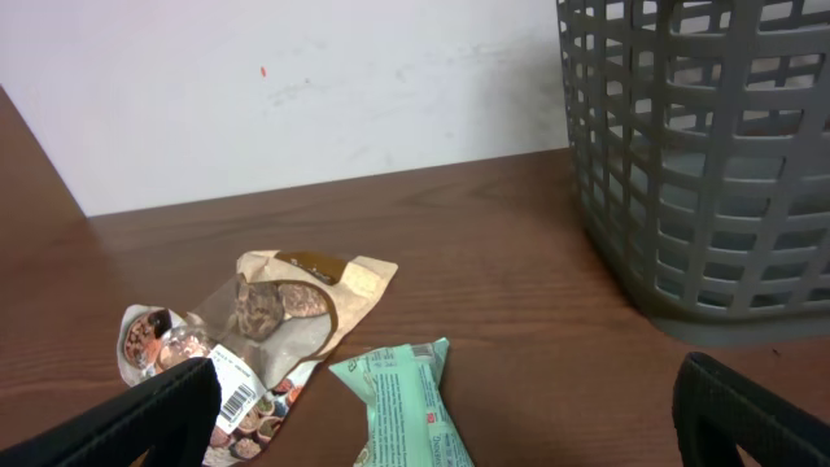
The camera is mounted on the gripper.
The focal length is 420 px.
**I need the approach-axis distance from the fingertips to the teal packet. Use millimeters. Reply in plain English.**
Around 117 mm to go.

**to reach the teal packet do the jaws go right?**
no

